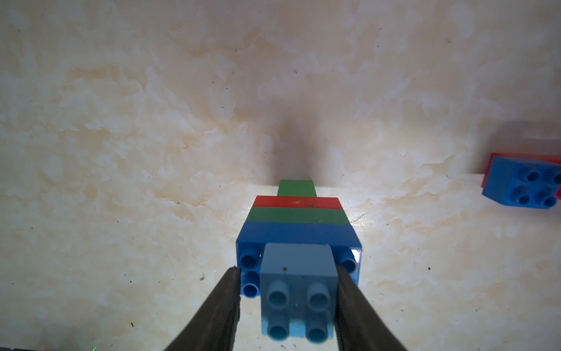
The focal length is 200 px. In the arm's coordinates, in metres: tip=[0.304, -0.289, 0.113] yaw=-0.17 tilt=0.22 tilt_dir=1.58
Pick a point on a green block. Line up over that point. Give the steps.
Green block: at (273, 215)
Spot straight below the gripper: (281, 281)
Gap right in the image ≈ -0.007 m
Gap up in the image ≈ 0.015 m
Image right, in the arm's axes = (cos(yaw), sin(yaw)) = (cos(-0.17), sin(-0.17)) = (0.986, -0.169)
Image up, in the arm's axes = (-sin(yaw), cos(yaw)) = (0.169, 0.986)
Move = gap right × image right + gap up × image up = -0.007 × (0.986, -0.169) + 0.015 × (0.169, 0.986) = (-0.004, 0.016) m
New position = tip + move = (0.304, -0.289) + (-0.004, 0.016) = (0.300, -0.273) m
Distance to move = √((-0.004)² + 0.016²) = 0.016 m
Already lined up (within 0.02 m)? 0.016 < 0.02, so yes
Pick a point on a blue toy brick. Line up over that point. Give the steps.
Blue toy brick: at (299, 271)
Spot straight below the gripper: (281, 281)
Gap right in the image ≈ 0.007 m
Gap up in the image ≈ 0.014 m
Image right, in the arm's axes = (cos(yaw), sin(yaw)) = (cos(-0.17), sin(-0.17)) = (0.986, -0.169)
Image up, in the arm's axes = (-sin(yaw), cos(yaw)) = (0.169, 0.986)
Move = gap right × image right + gap up × image up = 0.007 × (0.986, -0.169) + 0.014 × (0.169, 0.986) = (0.009, 0.013) m
New position = tip + move = (0.304, -0.289) + (0.009, 0.013) = (0.313, -0.276) m
Distance to move = √(0.009² + 0.013²) = 0.016 m
Already lined up (within 0.02 m)? 0.016 < 0.02, so yes
